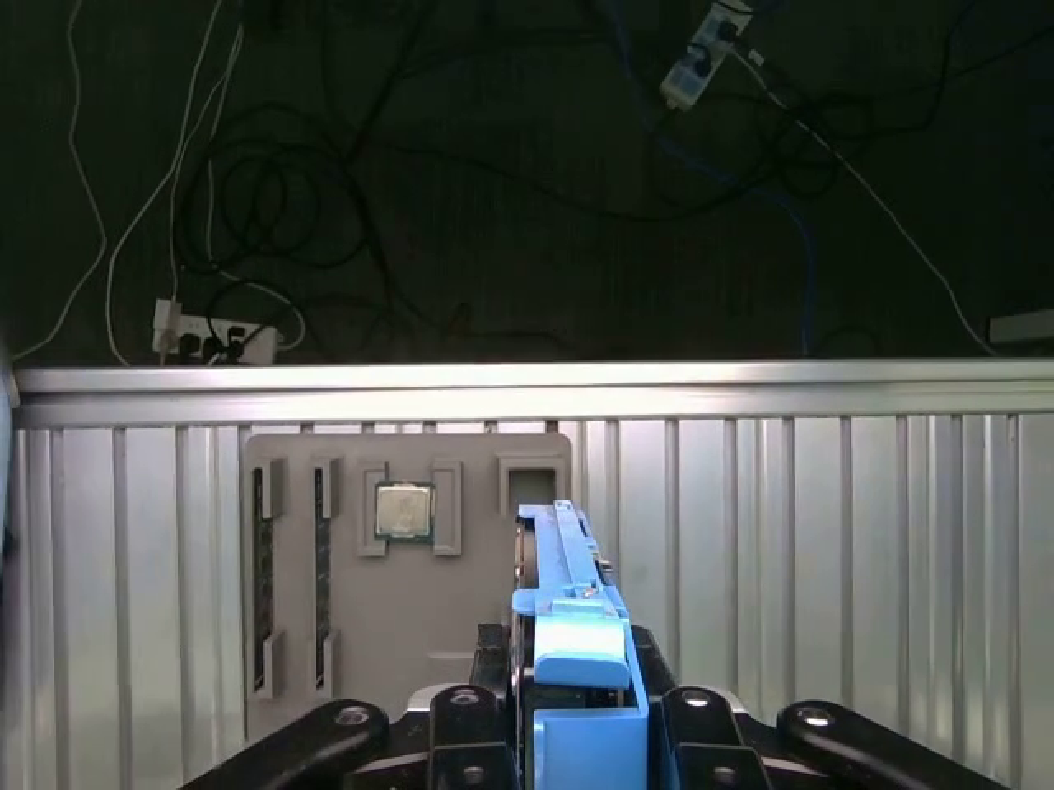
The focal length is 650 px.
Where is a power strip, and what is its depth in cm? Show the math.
Position in the image: (181, 336)
Opposite edges: (154, 325), (275, 349)
Span in pixels = sqrt((275 - 154)^2 + (349 - 325)^2) = 123 px
Real span: about 22.0 cm
Depth = focal length * real span / span in pixels = 650 * 22.0 / 123 = 116.3 cm
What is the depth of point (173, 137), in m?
1.229
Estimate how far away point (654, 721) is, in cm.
11.5
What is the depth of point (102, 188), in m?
1.227
